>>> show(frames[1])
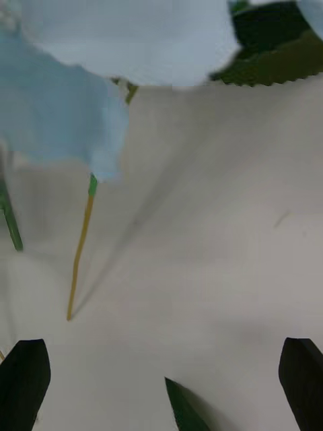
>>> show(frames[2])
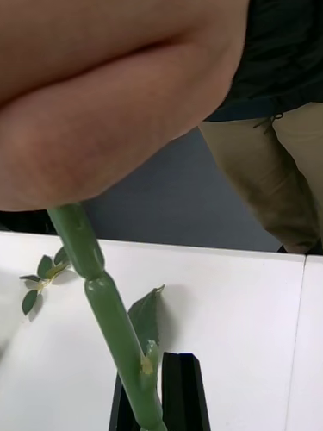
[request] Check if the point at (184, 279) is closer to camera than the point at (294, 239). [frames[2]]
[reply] Yes.
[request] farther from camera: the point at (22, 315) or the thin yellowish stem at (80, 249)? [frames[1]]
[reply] point at (22, 315)
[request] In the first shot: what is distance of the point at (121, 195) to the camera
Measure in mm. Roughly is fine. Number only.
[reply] 175
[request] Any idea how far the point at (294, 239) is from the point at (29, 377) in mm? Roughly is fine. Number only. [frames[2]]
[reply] 734
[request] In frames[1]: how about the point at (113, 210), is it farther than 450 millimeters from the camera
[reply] No.
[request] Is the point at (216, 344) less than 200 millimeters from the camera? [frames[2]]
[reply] No.
